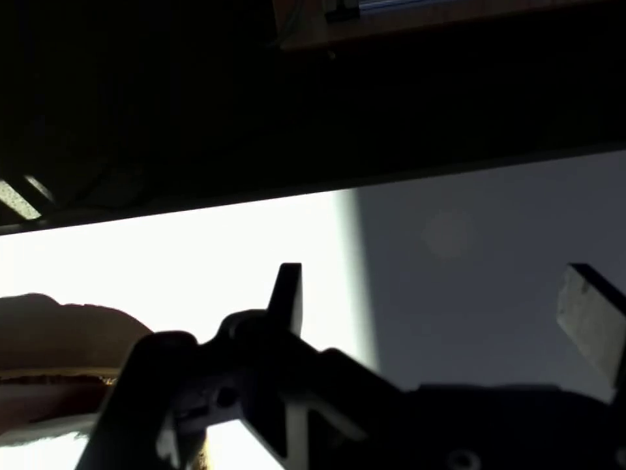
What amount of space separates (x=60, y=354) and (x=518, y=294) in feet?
1.689

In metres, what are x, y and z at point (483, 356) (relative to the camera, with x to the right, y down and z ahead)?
(0.188, 0.134, 0.516)

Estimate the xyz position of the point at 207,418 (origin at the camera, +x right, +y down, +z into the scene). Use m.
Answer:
(-0.025, 0.044, 0.116)

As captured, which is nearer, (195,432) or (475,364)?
(195,432)

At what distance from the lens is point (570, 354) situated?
50.4 cm

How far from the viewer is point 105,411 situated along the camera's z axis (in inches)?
3.62

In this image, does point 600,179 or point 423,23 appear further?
point 423,23

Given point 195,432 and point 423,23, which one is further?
point 423,23

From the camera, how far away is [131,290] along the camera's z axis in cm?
53.4

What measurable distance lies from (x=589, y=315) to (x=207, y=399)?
0.364 feet

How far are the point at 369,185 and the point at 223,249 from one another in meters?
0.167

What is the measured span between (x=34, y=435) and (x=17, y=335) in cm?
12.4

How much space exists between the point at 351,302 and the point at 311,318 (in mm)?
48

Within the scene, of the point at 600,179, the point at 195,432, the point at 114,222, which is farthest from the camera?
the point at 114,222

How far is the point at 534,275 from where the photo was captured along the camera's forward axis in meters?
0.490

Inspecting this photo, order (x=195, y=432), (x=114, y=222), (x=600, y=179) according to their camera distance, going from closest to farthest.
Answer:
(x=195, y=432)
(x=600, y=179)
(x=114, y=222)

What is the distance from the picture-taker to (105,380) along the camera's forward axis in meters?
0.511

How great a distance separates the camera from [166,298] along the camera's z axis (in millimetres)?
533

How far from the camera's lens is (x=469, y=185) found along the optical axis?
478mm

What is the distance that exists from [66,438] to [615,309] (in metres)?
0.521

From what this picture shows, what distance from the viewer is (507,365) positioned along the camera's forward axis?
1.690ft

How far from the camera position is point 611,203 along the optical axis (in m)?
0.465

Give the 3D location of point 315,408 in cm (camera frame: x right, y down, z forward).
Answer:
(0.0, 3.2, 8.9)
